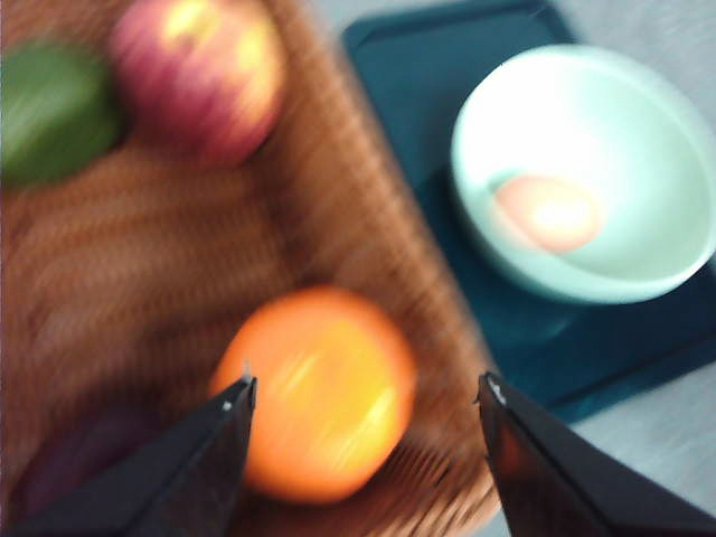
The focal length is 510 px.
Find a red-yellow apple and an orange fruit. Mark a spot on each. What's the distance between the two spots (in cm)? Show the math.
Red-yellow apple: pixel (201, 73), depth ~ 20.9 cm
Orange fruit: pixel (324, 392), depth ~ 18.1 cm
Gap in the image plane ~ 13.5 cm
Depth gap = 20.9 - 18.1 = 2.8 cm
Total distance = sqrt(gap in the image plane**2 + depth gap**2) = sqrt(13.5**2 + 2.8**2) = 13.8 cm
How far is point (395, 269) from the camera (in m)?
0.218
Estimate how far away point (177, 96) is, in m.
0.213
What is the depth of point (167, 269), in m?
0.246
